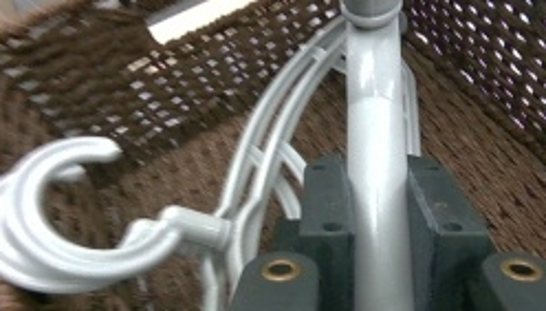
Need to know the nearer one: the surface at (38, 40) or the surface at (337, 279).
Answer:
The surface at (337, 279).
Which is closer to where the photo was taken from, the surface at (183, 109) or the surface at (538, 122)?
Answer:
The surface at (538, 122).
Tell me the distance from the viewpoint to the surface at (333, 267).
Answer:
8 centimeters.
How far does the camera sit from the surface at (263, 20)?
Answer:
32 centimeters.
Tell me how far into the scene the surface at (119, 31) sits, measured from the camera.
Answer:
28 centimeters.
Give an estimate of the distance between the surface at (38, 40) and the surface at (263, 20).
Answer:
13 centimeters.
